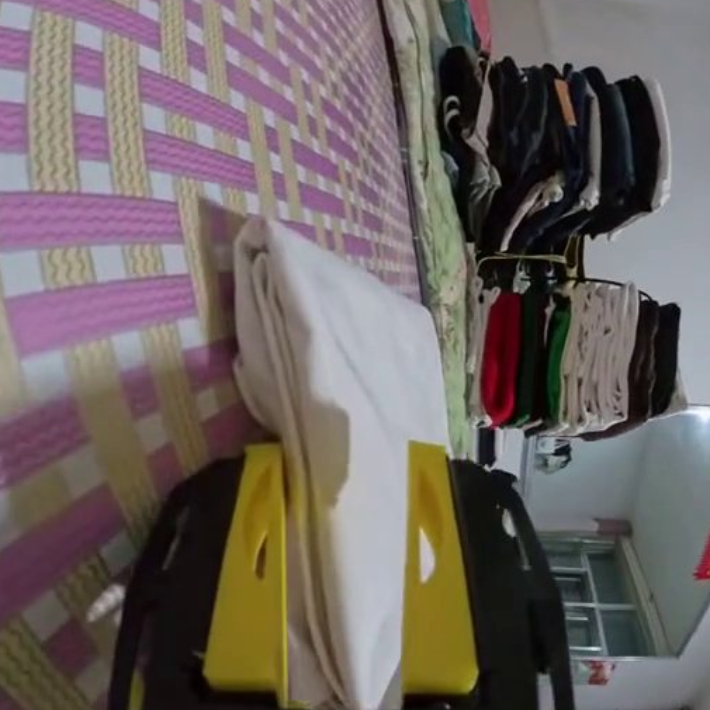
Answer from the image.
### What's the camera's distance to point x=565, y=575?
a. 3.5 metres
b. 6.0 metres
a. 3.5 metres

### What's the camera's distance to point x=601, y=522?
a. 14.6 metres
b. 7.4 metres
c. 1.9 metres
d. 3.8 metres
d. 3.8 metres

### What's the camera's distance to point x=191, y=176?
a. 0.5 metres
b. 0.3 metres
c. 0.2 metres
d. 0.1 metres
d. 0.1 metres

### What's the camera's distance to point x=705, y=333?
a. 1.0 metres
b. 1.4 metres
b. 1.4 metres

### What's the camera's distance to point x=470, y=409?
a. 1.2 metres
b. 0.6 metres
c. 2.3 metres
b. 0.6 metres

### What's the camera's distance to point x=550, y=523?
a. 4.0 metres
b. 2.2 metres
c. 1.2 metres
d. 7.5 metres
a. 4.0 metres

